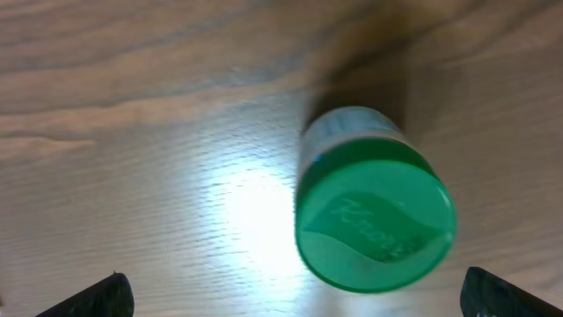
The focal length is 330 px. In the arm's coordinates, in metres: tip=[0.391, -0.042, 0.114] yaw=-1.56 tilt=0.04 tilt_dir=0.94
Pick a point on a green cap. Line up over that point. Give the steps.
Green cap: pixel (377, 214)
Spot straight below the gripper: (294, 225)
Offset right in the picture ~ 0.032 m
Offset up in the picture ~ 0.006 m
Picture right, in the arm's axes = (cos(yaw), sin(yaw)) = (cos(-1.56), sin(-1.56)) = (0.011, -1.000)
Picture up, in the arm's axes = (-sin(yaw), cos(yaw)) = (1.000, 0.011)
Move = offset right * picture right + offset up * picture up = 0.032 * (0.011, -1.000) + 0.006 * (1.000, 0.011) = (0.006, -0.032) m
Target = tip + move = (0.391, -0.042) + (0.006, -0.032) = (0.397, -0.074) m
Length of the move = sqrt(0.006**2 + (-0.032)**2) = 0.033 m
Lined up to begin with (within 0.02 m)? 0.033 >= 0.02, so no
